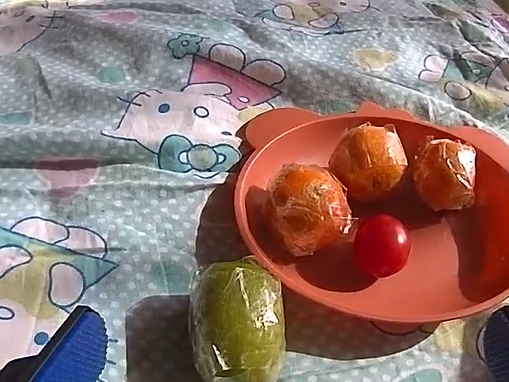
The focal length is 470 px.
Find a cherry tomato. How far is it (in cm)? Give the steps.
Position in the image: (381, 246)
Edge pixels: (382, 213), (382, 278)
Apparent size = 278 - 213 = 65 px
True size ~ 3.1 cm
Distance from the camera = focal length * true size / apparent size = 470 * 3.1 / 65 = 22.4 cm
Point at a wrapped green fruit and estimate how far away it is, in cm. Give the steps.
Position in the image: (236, 338)
Edge pixels: (189, 333), (285, 328)
Apparent size = sqrt((285 - 189)**2 + (333 - 328)**2) = 96 px
True size ~ 3.6 cm
Distance from the camera = focal length * true size / apparent size = 470 * 3.6 / 96 = 17.6 cm
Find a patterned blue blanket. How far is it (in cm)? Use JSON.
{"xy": [27, 95], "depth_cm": 25.4}
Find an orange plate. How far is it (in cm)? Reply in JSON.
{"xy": [492, 286], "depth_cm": 21.0}
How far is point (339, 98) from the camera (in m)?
0.292
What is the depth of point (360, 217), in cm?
24.6
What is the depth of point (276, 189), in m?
0.223
